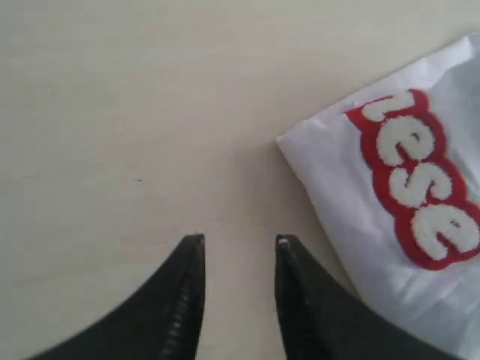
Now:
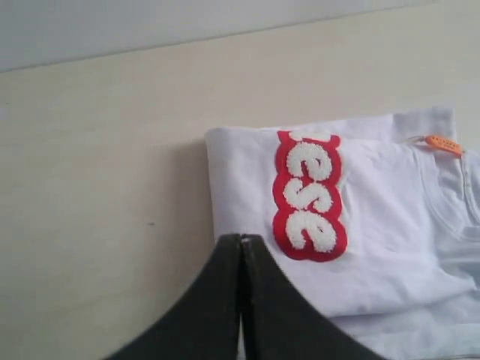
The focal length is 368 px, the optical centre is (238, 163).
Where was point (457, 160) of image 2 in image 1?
out of view
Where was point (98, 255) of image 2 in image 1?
[69, 215]
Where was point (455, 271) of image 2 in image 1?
out of view
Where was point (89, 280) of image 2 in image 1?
[57, 246]
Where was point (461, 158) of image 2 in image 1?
out of view
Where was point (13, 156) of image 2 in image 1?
out of view
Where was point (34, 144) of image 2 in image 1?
out of view
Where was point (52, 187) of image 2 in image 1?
[9, 123]
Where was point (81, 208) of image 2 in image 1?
[47, 154]
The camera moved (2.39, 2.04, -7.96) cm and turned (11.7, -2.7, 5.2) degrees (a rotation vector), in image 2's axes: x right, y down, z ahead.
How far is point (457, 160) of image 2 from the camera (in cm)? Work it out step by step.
Same point in image 1: out of view, so can't triangulate
Depth ≈ 43.7 cm
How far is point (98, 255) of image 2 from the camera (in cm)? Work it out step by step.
Same point in image 1: (69, 215)
Lens distortion: small
Without the rotation = (69, 215) rotated by (-11.7, 2.7, -5.2) degrees = (90, 308)
Shift in y = 308 - 255 = 53 px
Pixels from centre = 308 - 163 = 145 px
Depth = (focal length × move down - pixels from centre × move ahead) / shift = (368 × 2.04 - 145 × (-7.96)) / 53 = (750.72 - (-1154.2)) / 53 = 1904.92 / 53 = 35.9 cm
